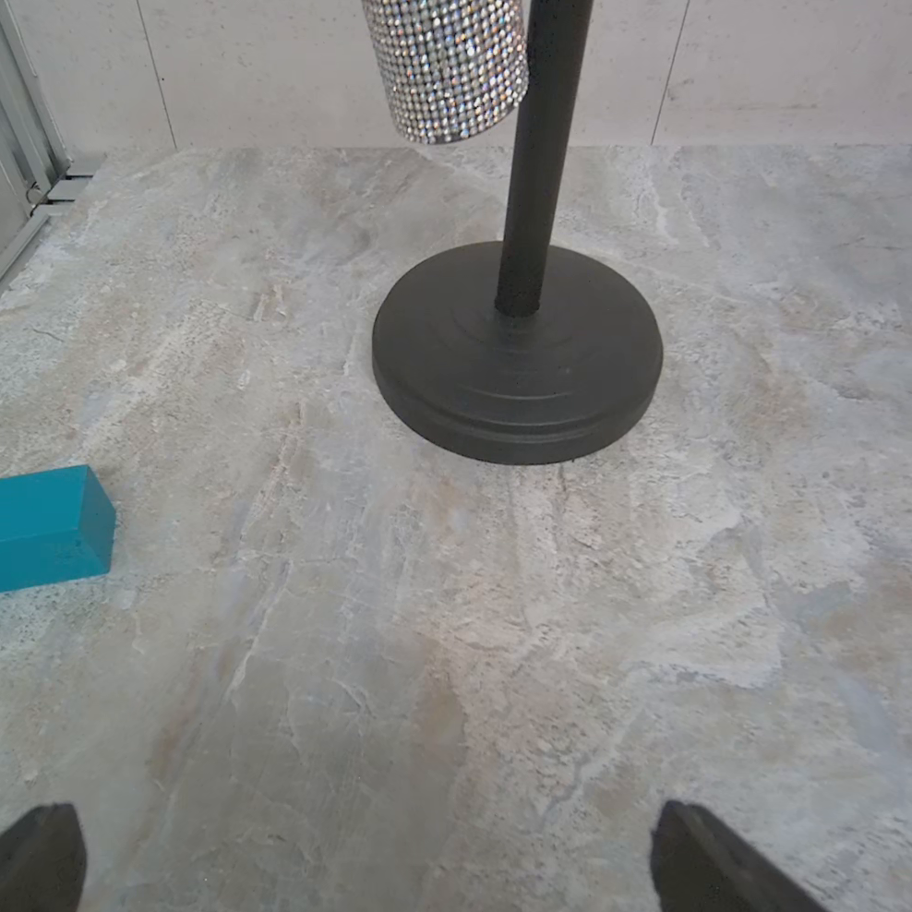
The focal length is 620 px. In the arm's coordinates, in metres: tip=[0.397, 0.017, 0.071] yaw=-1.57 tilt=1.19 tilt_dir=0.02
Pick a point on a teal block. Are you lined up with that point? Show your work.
Teal block: at (10, 533)
Spot straight below the gripper: (396, 886)
Error right in the picture ≈ -0.107 m
Error up in the picture ≈ 0.077 m
Picture right, in the arm's axes = (cos(yaw), sin(yaw)) = (cos(-1.57), sin(-1.57)) = (0.001, -1.000)
Picture up, in the arm's axes = (-sin(yaw), cos(yaw)) = (1.000, 0.001)
Move = error right × picture right + error up × picture up = -0.107 × (0.001, -1.000) + 0.077 × (1.000, 0.001) = (0.077, 0.107) m
Target = tip + move = (0.397, 0.017) + (0.077, 0.107) = (0.474, 0.124) m
Distance to move = √(0.077² + 0.107²) = 0.132 m
Lined up (within 0.02 m)? 0.132 ≥ 0.02, so no
